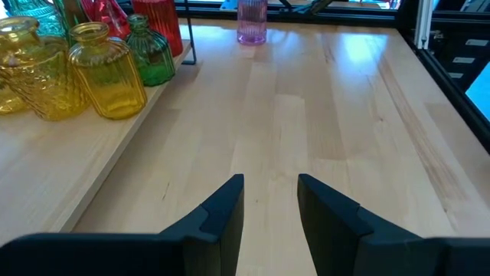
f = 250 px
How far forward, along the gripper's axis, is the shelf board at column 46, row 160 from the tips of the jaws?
13.2 centimeters
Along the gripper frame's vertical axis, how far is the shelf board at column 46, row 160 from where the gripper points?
5.0 centimeters down
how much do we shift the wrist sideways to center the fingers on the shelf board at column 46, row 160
21.7 centimeters to the left
